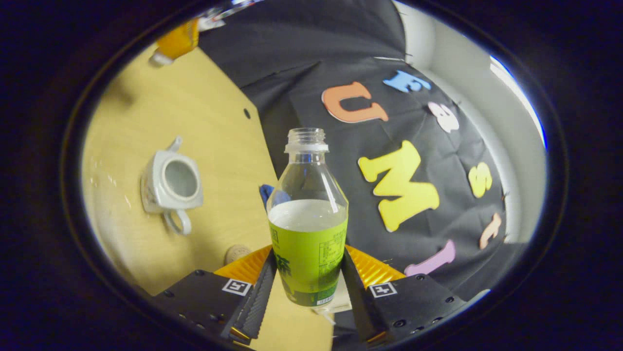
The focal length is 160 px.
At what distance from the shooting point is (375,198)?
1.931 feet

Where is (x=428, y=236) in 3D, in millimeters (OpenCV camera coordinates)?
(509, 287, 505)

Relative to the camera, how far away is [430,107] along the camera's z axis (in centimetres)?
68.6

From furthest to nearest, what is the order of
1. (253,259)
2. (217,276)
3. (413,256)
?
(413,256) > (253,259) > (217,276)

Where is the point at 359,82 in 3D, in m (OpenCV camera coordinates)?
(0.294, -0.697, 0.776)

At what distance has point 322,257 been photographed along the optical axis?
0.315ft

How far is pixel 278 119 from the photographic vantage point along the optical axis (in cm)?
74.0

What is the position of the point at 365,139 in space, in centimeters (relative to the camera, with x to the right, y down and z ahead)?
(24.1, -20.5, 66.5)

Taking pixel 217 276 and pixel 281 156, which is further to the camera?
pixel 281 156

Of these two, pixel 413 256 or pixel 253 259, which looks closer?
pixel 253 259

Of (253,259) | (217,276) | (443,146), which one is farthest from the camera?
(443,146)

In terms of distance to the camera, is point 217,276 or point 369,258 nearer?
point 217,276

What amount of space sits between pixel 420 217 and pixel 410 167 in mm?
257

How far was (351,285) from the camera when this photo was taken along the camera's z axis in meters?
0.08

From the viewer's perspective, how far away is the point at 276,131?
722 millimetres

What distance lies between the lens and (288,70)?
2.719 feet

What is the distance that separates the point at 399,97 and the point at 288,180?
100.5 centimetres

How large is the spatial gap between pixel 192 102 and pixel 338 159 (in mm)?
586

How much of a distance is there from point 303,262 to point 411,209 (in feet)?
2.07

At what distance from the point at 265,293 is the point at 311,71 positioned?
1204 mm

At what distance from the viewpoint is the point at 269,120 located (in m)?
0.75

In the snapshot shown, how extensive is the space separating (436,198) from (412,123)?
18.21 inches

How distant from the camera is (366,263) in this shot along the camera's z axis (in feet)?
0.31
